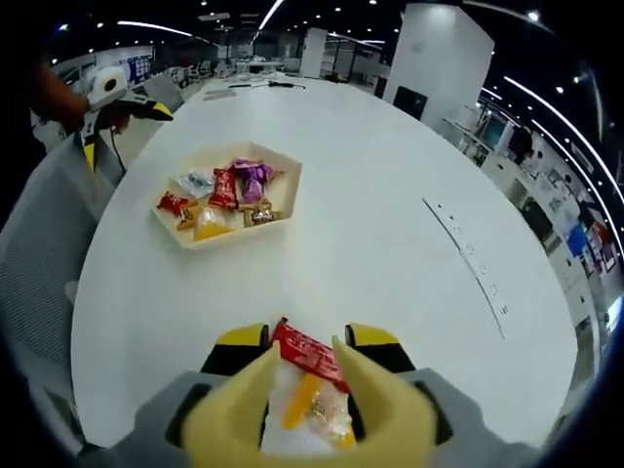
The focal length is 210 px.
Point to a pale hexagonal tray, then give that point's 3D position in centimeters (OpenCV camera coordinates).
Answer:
(230,195), at (-9.5, -5.0, 23.4)

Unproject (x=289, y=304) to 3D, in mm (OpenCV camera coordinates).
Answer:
(-19, 64, 186)

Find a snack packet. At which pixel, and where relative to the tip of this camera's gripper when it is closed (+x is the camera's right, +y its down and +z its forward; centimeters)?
(304, 384), offset (-1.4, 6.0, 0.2)

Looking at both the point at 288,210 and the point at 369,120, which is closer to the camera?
the point at 288,210

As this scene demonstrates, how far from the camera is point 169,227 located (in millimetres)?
180

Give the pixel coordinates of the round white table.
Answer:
(390, 234)

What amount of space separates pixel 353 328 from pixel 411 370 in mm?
41

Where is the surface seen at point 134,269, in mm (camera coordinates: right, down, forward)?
(-203, 39, 172)

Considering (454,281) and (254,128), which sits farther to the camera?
(254,128)

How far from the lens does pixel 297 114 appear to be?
1.803 ft

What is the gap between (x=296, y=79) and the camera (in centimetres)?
122.4

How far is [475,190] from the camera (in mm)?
450

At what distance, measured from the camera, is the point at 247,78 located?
1018mm

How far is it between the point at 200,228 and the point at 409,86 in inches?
126.50

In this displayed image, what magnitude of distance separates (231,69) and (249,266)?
650.1 cm

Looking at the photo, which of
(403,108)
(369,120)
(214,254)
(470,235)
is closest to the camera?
(214,254)

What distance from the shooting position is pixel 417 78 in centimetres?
187.9

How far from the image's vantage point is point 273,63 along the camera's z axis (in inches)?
152.72

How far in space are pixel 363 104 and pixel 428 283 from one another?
0.957m

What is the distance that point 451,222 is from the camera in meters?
0.314
